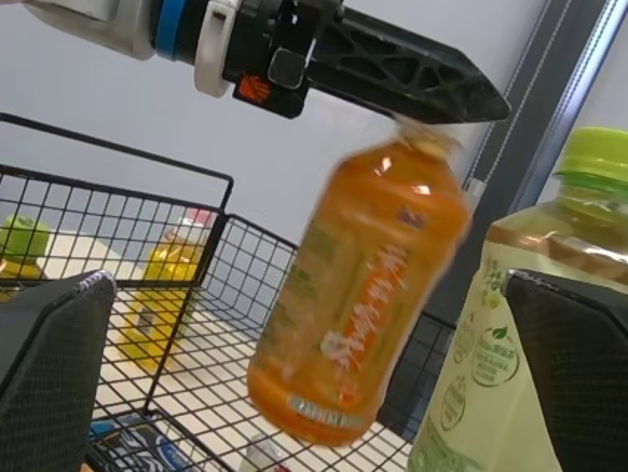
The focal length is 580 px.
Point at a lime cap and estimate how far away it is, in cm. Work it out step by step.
Position in the image: (625, 157)
Edges: (608, 178), (620, 129)
Span in the image = sqrt((620 - 608)^2 + (178 - 129)^2) = 50 px
Actual span ≈ 1.6 cm
Depth = focal length * actual span / span in the image = 580 * 1.6 / 50 = 18.6 cm
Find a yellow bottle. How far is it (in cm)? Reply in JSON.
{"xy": [175, 258], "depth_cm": 55.4}
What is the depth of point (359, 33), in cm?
20.0
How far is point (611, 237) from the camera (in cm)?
17.5
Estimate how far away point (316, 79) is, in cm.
21.5
